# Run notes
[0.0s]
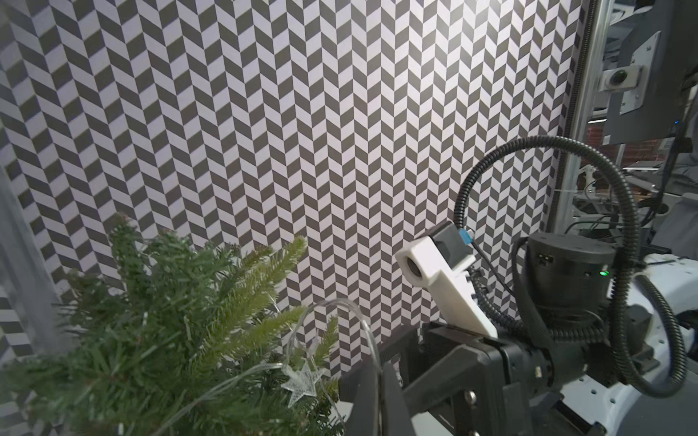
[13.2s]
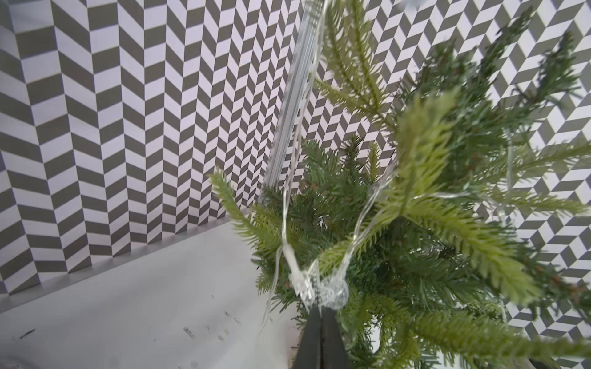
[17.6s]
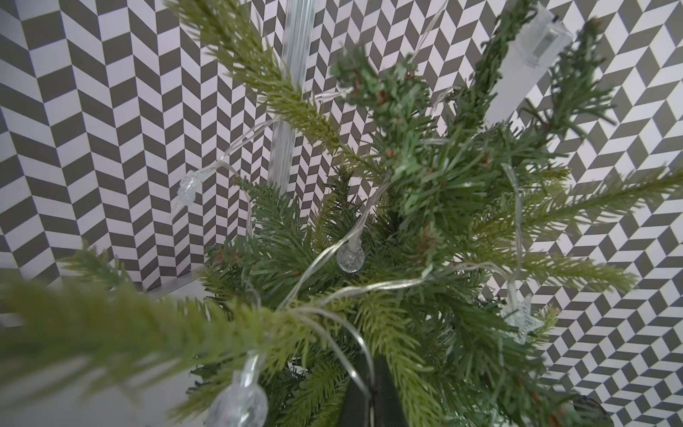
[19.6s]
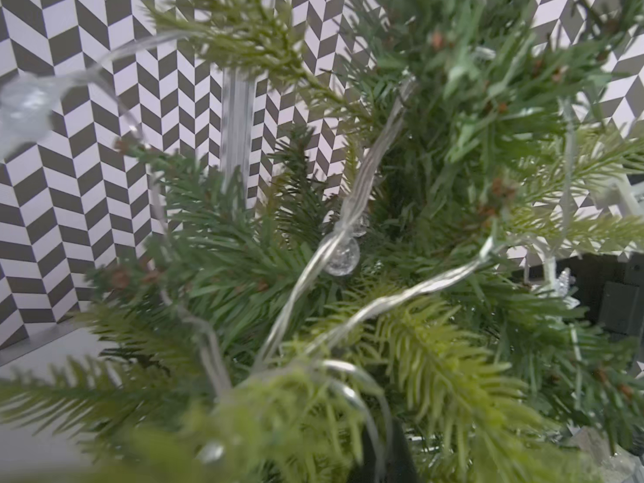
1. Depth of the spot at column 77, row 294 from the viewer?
39.5 cm.
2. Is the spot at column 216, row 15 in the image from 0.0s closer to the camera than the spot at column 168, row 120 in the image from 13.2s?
No.
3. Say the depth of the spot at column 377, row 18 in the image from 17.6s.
38.9 cm.
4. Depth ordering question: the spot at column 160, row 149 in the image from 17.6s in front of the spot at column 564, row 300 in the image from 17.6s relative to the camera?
Yes.
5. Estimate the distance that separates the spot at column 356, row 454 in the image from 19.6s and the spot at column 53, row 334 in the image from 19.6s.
43.6 cm.
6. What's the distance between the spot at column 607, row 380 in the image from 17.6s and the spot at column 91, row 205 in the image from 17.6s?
83.4 cm.
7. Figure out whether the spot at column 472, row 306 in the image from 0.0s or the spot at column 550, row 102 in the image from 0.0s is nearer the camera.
The spot at column 472, row 306 in the image from 0.0s.
